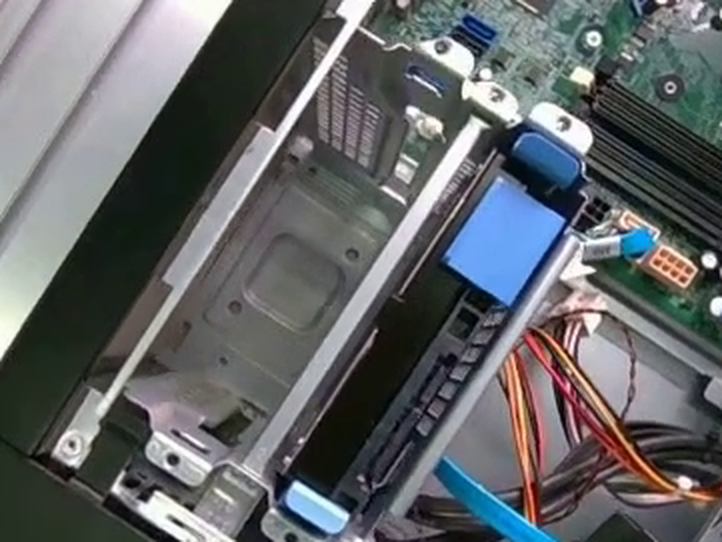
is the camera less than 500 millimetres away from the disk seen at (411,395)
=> yes
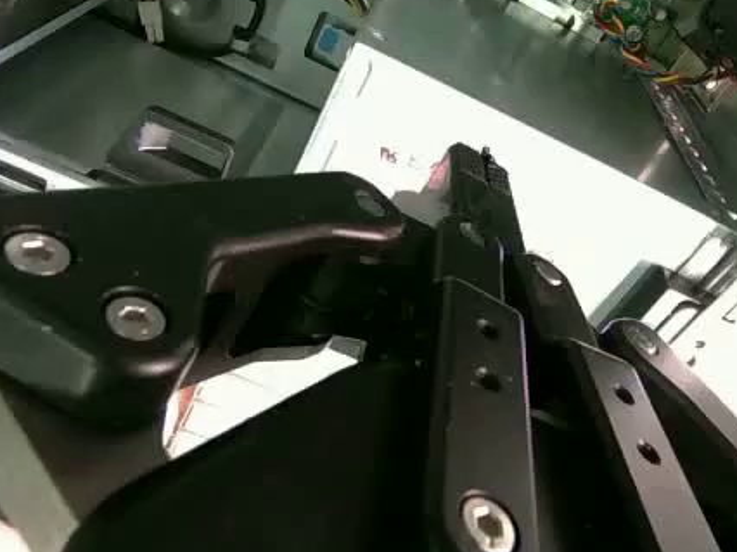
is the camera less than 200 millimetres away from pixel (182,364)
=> yes
